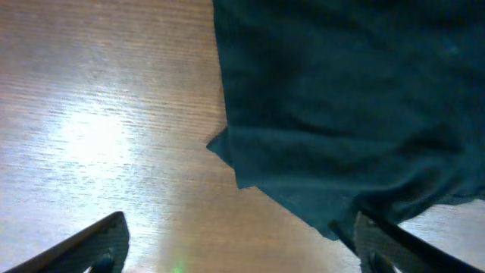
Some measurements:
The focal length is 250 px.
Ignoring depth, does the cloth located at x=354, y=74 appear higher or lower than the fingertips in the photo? In the photo, the cloth located at x=354, y=74 appears higher than the fingertips.
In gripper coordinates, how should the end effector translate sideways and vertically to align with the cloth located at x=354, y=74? Shift 5.3 cm to the right and 4.8 cm up.
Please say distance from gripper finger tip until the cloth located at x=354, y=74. Around 8.4 cm to the cloth located at x=354, y=74.
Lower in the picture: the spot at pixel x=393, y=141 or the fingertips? The fingertips are lower in the picture.
